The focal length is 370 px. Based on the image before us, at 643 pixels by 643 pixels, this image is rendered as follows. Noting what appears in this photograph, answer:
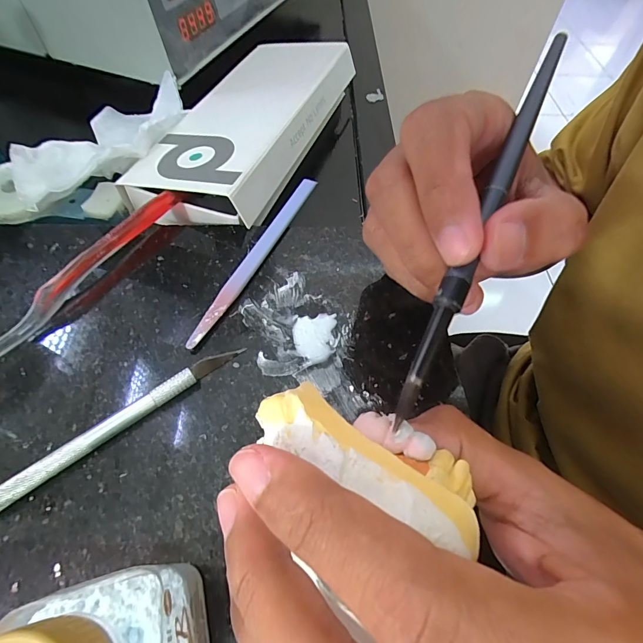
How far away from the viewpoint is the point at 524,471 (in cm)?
11.1

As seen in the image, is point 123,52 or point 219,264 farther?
point 123,52

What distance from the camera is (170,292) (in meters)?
0.200

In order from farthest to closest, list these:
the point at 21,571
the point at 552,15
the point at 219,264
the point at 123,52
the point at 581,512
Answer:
1. the point at 552,15
2. the point at 123,52
3. the point at 219,264
4. the point at 21,571
5. the point at 581,512

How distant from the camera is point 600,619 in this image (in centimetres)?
6.5

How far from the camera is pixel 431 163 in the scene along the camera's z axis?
0.362 feet

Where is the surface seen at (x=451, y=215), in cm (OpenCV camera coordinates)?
(3.8, -3.1, 10.8)

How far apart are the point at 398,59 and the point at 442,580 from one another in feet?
3.041

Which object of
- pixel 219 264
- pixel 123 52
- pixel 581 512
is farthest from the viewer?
pixel 123 52

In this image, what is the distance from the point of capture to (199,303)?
0.195m

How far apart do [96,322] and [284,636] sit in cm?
17.1

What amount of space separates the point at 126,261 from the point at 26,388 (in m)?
0.082

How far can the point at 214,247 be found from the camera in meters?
0.216

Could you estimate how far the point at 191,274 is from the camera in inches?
8.11

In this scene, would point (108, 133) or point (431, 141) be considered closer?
point (431, 141)

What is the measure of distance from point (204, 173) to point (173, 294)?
0.273ft

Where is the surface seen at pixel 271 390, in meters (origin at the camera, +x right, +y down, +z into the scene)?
(-0.023, 0.032, 0.171)

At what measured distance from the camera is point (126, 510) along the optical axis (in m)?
0.143

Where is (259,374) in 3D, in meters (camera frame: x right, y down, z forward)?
(-0.029, 0.025, 0.175)

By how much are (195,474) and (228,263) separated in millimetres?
113

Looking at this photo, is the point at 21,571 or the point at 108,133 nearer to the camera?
the point at 21,571

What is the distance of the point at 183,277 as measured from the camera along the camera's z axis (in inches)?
8.05
